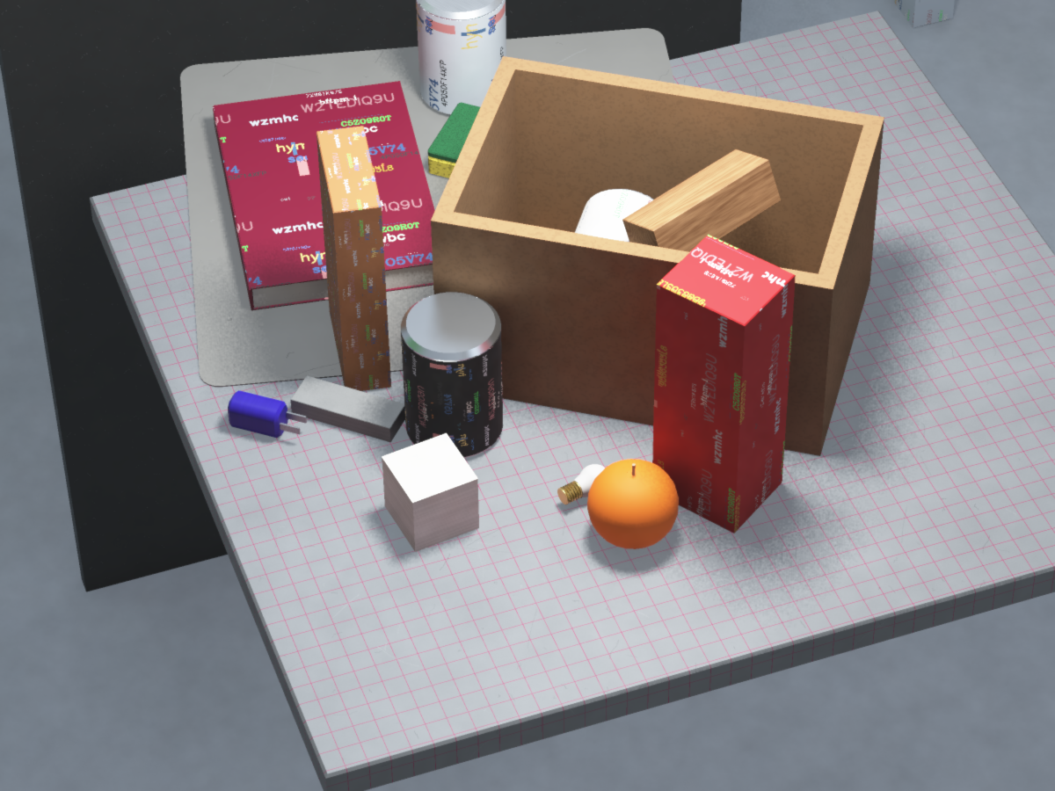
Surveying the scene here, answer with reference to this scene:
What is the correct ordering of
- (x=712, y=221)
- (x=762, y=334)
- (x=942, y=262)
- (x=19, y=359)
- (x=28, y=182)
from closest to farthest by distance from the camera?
1. (x=762, y=334)
2. (x=712, y=221)
3. (x=942, y=262)
4. (x=28, y=182)
5. (x=19, y=359)

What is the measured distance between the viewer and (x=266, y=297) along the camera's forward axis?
2542 mm

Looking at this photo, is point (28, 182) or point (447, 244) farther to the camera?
point (28, 182)

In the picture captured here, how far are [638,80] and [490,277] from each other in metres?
0.212

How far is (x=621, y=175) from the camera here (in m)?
2.535

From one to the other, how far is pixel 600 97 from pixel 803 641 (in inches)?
18.48

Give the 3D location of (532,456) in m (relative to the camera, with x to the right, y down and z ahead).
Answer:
(0.004, 0.046, 2.428)

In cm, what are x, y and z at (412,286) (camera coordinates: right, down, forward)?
(-9.1, -8.6, 256.2)

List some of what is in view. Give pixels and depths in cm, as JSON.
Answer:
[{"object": "plug", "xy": [261, 415], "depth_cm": 242.8}, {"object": "cube", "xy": [431, 492], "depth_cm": 232.9}]

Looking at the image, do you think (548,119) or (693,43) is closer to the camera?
(548,119)

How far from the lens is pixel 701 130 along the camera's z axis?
248.2 cm

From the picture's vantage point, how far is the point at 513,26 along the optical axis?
3.104m

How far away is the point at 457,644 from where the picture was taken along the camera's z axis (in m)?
2.294

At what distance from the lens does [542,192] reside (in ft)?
8.430

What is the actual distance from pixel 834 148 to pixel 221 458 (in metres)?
0.523

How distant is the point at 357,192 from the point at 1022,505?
0.543 m

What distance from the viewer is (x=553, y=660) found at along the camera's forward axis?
2282mm

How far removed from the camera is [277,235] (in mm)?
2575
